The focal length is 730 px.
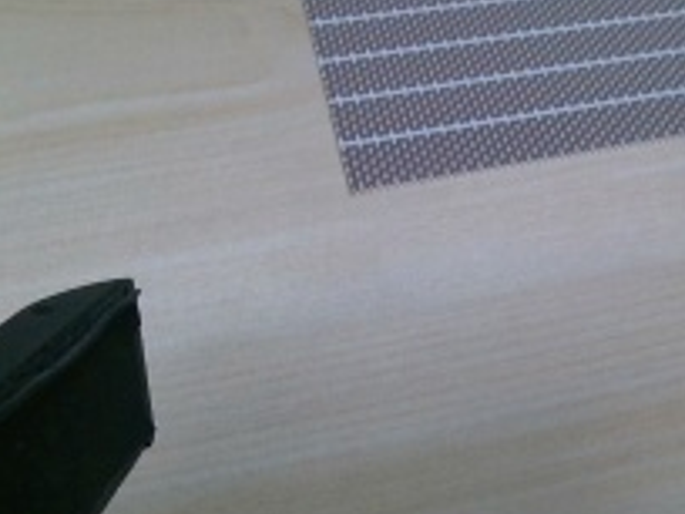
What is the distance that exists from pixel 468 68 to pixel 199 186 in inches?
2.78

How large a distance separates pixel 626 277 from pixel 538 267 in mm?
19

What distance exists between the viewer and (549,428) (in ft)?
0.446

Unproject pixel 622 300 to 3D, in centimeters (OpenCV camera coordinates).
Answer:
(5.9, 0.9, 14.8)

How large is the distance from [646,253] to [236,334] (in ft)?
0.291

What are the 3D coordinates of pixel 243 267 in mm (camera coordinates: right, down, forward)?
(-20, 2, 154)

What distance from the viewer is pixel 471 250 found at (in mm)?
155

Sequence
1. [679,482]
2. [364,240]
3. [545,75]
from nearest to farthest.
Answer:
[679,482] → [364,240] → [545,75]

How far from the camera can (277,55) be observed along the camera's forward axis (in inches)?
7.15

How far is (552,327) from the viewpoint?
14.6 cm

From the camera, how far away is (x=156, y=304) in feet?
0.496

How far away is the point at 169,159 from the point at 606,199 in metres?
0.098

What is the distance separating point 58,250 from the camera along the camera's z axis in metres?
0.158

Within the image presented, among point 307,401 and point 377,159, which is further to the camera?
point 377,159

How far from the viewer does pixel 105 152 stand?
0.169 m

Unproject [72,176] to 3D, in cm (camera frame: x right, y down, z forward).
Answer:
(-5.8, -1.7, 16.6)

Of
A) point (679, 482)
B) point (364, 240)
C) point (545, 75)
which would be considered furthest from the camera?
point (545, 75)

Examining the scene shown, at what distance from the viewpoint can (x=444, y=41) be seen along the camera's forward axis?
0.183 meters

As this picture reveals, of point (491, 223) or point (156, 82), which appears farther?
point (156, 82)

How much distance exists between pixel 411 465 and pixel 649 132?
0.098m

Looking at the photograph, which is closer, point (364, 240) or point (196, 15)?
point (364, 240)

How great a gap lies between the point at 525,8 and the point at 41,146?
122mm

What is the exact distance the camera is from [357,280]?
15.2 cm
